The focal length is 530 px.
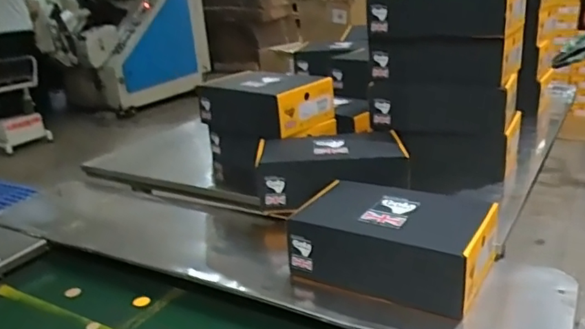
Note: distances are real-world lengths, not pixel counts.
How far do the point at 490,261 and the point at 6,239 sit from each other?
3.844ft

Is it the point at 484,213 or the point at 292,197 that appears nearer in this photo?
the point at 484,213

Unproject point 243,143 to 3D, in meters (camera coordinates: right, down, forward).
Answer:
(-0.140, -0.060, 1.510)

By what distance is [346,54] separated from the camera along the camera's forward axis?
5.962 feet

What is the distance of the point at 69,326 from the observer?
3.317 feet

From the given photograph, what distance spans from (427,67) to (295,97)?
0.326m

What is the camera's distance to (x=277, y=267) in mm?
1150

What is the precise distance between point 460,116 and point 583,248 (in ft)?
4.700

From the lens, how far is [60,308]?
1.048 m

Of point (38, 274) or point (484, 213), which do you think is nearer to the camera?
point (484, 213)

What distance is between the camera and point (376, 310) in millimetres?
909

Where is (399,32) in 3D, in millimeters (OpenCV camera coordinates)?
(254, -312, 1261)

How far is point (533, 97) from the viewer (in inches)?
65.83

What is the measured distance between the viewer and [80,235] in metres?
1.301

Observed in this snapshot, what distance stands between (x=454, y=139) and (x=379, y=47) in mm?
297

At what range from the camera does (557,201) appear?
8.780ft

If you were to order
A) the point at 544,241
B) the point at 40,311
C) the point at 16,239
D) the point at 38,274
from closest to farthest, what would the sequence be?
the point at 40,311 → the point at 38,274 → the point at 16,239 → the point at 544,241

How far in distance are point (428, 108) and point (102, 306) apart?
87.0cm

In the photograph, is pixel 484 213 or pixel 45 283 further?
pixel 45 283

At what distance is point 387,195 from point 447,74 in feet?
1.466

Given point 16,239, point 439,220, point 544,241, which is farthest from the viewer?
point 544,241

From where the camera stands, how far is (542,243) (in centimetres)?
239.3

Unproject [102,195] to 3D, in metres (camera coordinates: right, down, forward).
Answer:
(-0.535, 0.086, 1.502)
